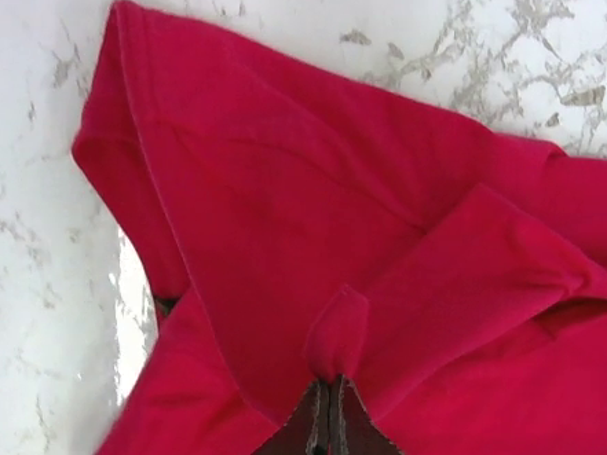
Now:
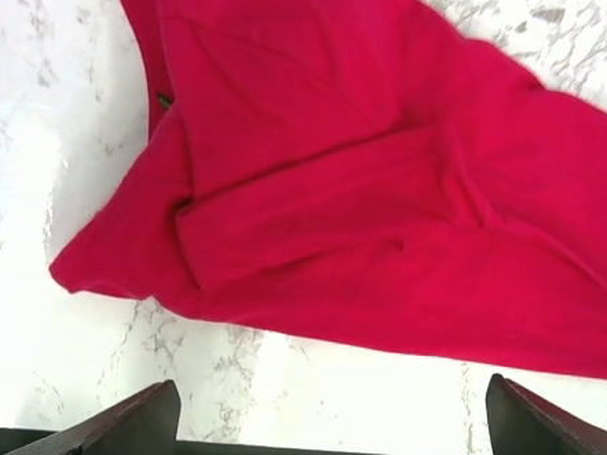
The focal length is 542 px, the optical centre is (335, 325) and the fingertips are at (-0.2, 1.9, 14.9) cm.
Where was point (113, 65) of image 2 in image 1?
[111, 273]
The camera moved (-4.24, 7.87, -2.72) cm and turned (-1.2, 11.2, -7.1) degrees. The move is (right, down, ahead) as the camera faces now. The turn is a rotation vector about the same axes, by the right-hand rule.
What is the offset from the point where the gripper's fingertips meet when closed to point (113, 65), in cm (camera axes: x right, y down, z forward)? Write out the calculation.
In image 1: (111, 273)
Lens distortion: small
Without the rotation = (111, 273) rotated by (1.2, -11.2, 7.1) degrees = (-16, 218)
Shift in y = 218 - 65 = 153 px
Pixels from centre = 218 - 325 = -107 px
Depth = (focal length · move down - pixels from centre · move ahead) / shift = (542 · 7.87 - (-107) · (-2.72)) / 153 = (4265.54 - 291.04) / 153 = 3974.5 / 153 = 26.0 cm
Right of the camera ≈ -10.8 cm
Down from the camera ≈ -12.7 cm
From the fingertips = (right, down, depth) - fingertips = (-10.8, -12.7, 26.0) - (-0.2, 1.9, 14.9) = (-10.6, -14.6, 11.1) cm
If I closed now, would that point be between the fingertips? no
